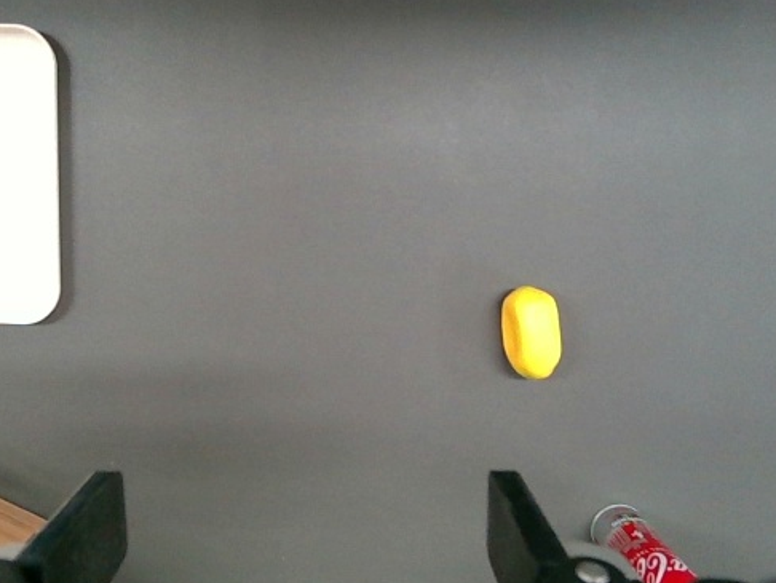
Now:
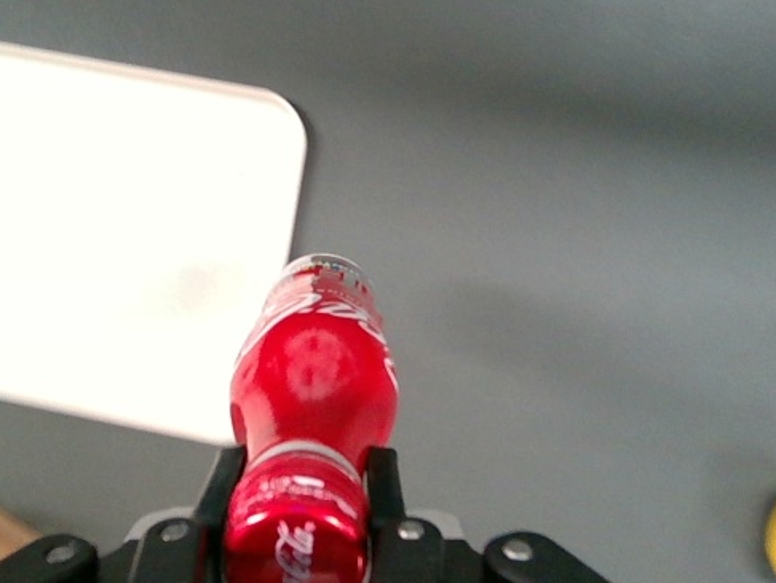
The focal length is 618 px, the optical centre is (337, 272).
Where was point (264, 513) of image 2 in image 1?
moved
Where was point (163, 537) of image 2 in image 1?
on the gripper
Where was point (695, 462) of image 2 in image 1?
[415, 280]
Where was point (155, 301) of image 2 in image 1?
out of view
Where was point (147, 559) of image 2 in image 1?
on the gripper
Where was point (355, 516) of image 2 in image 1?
moved
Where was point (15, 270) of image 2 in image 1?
out of view
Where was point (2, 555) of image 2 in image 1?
out of view
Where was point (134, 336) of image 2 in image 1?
out of view
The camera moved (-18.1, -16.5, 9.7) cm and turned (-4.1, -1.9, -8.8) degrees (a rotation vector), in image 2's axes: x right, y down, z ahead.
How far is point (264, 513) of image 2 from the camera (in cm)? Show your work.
In image 1: it moved, so can't triangulate
Estimated depth ≈ 11.2 cm
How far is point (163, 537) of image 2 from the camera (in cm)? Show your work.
In image 1: it moves with the camera, so can't triangulate
Estimated depth ≈ 10.7 cm
